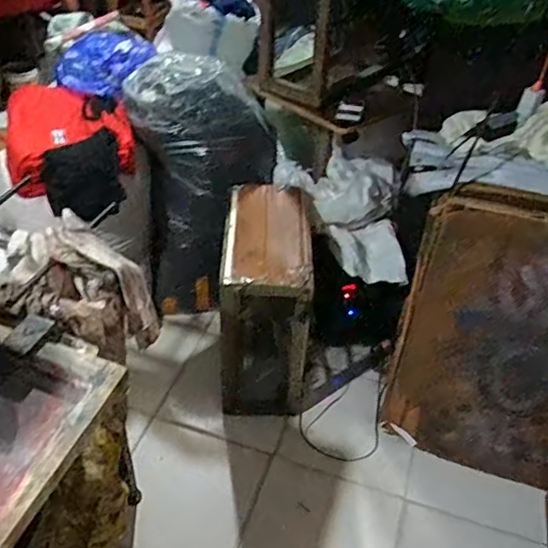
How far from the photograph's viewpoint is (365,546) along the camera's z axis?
151.0 centimetres

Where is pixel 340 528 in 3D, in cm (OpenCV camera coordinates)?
(18.4, 70.9, 151.9)

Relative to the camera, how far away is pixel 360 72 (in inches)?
81.12

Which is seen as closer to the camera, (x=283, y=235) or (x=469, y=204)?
(x=469, y=204)

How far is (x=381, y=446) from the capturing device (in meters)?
1.681

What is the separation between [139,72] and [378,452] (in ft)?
4.817

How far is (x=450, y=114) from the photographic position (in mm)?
1612

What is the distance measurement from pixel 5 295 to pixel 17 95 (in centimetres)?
118.8

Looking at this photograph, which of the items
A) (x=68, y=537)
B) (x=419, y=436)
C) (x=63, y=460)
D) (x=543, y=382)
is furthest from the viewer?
(x=419, y=436)

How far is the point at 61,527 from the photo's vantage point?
1208 mm

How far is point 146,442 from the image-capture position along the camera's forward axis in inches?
62.97

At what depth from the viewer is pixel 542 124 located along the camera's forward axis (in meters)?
1.320

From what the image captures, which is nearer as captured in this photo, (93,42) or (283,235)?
(283,235)

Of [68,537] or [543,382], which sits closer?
[68,537]

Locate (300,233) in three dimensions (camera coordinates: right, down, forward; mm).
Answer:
(75, -114, 1616)

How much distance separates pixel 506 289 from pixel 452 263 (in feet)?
0.498

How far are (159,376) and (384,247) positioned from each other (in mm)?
933

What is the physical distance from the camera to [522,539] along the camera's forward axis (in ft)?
5.116

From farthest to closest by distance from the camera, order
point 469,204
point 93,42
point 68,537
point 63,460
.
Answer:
point 93,42 > point 469,204 > point 68,537 > point 63,460

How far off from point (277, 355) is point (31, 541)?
34.36 inches

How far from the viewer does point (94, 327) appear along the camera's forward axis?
3.480 ft

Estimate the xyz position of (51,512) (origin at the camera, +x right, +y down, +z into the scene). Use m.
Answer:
(-0.495, 0.531, 1.206)

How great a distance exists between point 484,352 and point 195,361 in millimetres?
1136
